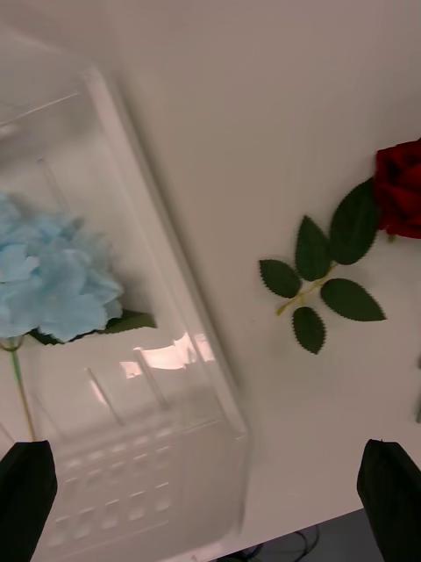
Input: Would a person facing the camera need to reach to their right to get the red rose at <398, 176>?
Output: no
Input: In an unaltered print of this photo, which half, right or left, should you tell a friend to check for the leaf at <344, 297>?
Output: right
